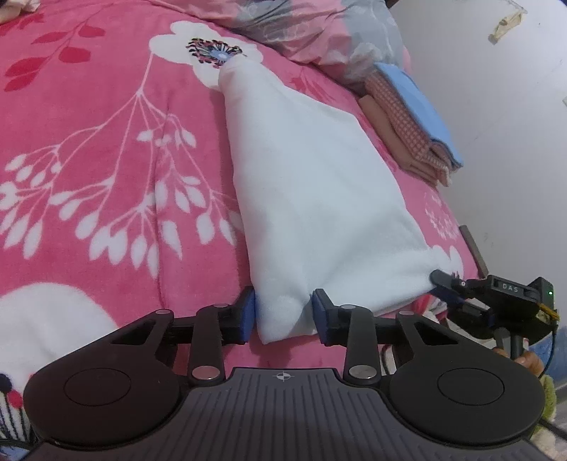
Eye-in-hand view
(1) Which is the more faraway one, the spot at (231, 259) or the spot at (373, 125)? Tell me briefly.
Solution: The spot at (373, 125) is the more distant one.
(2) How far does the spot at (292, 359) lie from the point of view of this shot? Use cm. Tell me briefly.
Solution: Looks like 15.9 cm.
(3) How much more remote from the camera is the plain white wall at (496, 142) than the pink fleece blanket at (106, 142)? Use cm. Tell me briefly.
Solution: 87.1 cm behind.
